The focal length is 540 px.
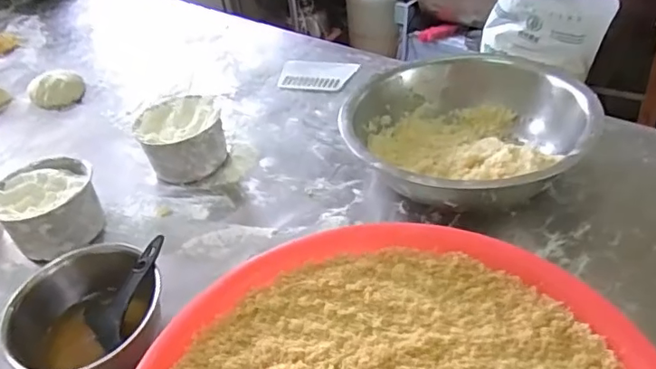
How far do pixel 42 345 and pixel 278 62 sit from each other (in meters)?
0.75

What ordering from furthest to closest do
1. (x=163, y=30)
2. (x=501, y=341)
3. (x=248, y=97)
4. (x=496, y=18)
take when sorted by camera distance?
(x=496, y=18) > (x=163, y=30) > (x=248, y=97) > (x=501, y=341)

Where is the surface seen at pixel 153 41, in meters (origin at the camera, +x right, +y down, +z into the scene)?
(-0.442, -0.363, 1.353)

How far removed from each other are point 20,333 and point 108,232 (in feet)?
0.70

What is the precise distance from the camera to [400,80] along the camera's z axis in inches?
35.56

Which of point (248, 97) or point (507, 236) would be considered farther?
point (248, 97)

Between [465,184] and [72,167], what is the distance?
586mm

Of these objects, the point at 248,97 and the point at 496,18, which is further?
the point at 496,18

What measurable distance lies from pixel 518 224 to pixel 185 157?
20.36 inches

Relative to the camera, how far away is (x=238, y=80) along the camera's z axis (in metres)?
1.15

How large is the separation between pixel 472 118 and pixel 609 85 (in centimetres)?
188.1

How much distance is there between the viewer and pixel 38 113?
1.13 metres

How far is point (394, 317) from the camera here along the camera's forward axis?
0.51 m

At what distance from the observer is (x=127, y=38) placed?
1.38 meters

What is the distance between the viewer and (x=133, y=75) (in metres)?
1.22

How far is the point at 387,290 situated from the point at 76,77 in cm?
97.4

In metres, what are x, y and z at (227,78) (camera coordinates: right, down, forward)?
(-0.218, -0.230, 1.160)

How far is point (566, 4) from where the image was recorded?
5.631ft

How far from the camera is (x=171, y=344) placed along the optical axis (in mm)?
494

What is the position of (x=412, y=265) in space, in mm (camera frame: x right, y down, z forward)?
(87, 84, 560)

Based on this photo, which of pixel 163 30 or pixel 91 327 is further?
pixel 163 30

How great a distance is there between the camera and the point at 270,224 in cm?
79.6

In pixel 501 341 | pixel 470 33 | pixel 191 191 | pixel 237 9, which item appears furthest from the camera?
pixel 237 9
